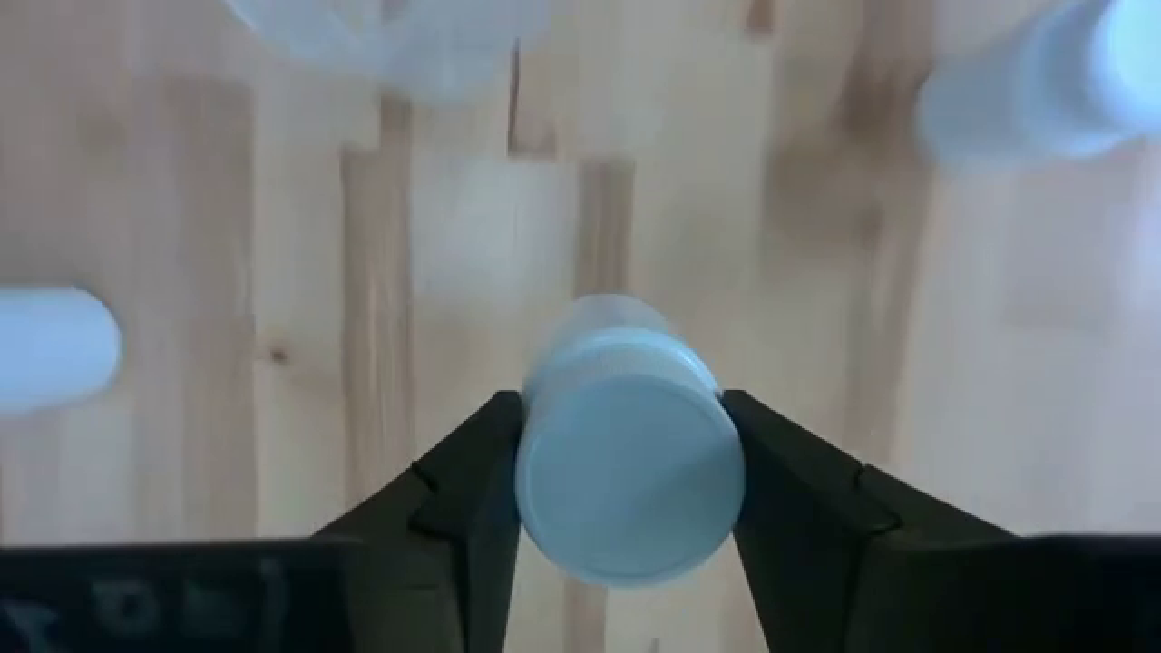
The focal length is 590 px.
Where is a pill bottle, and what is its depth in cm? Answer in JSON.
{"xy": [632, 461], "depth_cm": 8.8}
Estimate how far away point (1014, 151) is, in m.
0.168
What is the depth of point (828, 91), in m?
0.199
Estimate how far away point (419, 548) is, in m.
0.056
